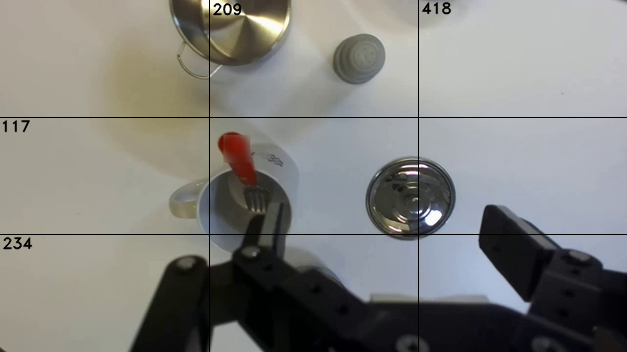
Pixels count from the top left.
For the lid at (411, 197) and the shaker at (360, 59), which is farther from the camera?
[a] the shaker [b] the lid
[b] the lid
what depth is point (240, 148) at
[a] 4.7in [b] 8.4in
[b] 8.4in
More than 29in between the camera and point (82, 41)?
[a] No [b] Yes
[a] No
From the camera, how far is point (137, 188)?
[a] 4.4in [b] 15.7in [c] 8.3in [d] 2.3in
[b] 15.7in
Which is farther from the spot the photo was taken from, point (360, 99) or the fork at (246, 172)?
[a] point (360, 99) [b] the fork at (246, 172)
[a] point (360, 99)
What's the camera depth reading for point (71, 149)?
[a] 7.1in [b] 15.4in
[b] 15.4in
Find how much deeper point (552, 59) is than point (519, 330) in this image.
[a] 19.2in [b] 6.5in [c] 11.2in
[c] 11.2in
